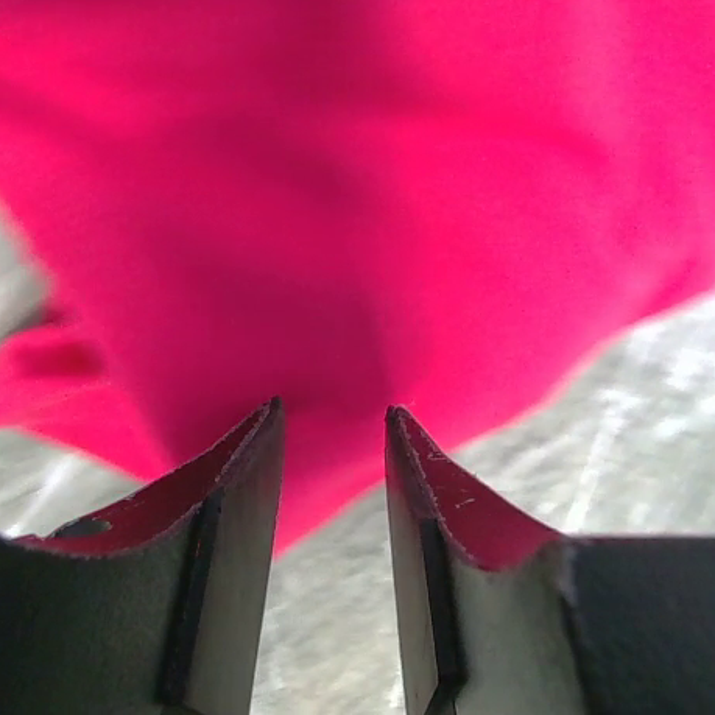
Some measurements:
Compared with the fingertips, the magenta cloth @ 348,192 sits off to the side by 3 mm to the right.
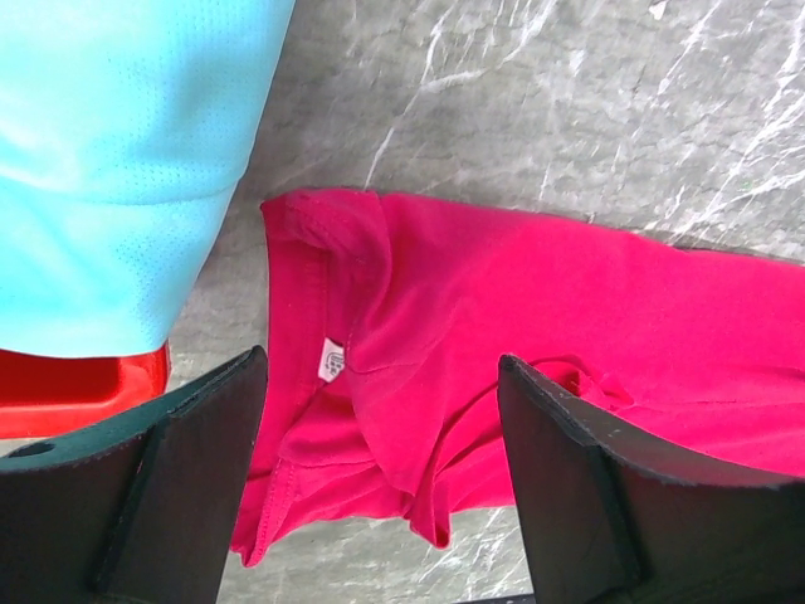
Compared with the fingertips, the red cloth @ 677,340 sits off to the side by 181 mm to the right.
